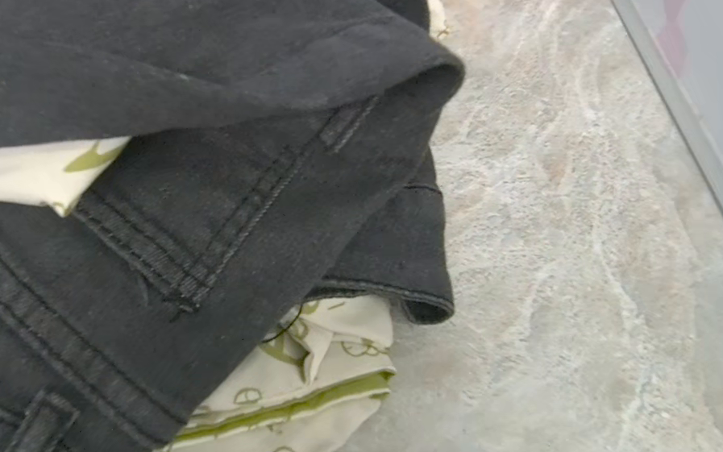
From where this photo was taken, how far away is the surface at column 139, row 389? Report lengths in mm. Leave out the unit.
148
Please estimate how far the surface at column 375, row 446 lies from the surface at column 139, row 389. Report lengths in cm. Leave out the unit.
9.7
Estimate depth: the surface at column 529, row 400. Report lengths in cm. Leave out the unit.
23.1
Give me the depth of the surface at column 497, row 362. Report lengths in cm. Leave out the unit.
23.6
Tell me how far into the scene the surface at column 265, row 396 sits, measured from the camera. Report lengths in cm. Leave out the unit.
18.0
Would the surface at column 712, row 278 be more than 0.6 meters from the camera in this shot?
no
